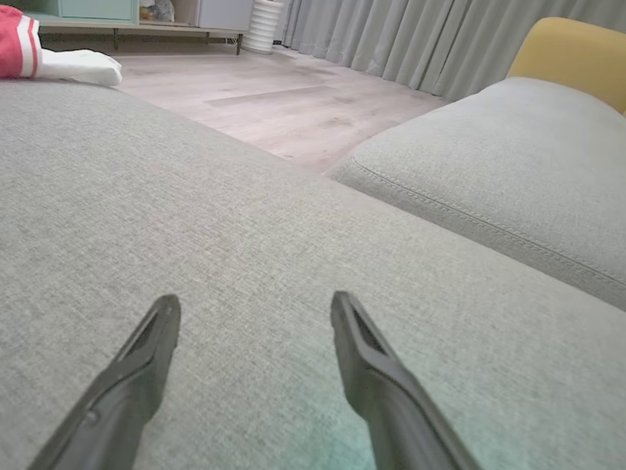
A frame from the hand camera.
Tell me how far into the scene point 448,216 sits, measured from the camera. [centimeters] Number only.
43.4
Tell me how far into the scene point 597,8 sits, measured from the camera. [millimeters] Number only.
2785
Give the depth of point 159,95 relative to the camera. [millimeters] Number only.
1633
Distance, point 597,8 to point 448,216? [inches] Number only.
126.7
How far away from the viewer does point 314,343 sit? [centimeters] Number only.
12.8
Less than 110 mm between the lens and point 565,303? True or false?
False
